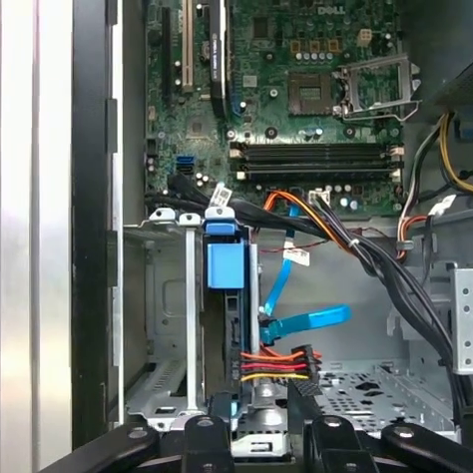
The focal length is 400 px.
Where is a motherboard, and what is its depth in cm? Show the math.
Position in the image: (259, 110)
Edge pixels: (148, 107), (399, 108)
Apparent size = sqrt((399 - 148)^2 + (108 - 107)^2) = 251 px
Real size ≈ 23.5 cm
Depth = focal length * real size / apparent size = 400 * 23.5 / 251 = 37.5 cm
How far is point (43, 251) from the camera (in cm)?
39.5
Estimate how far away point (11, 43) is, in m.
0.406
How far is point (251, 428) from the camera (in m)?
0.228
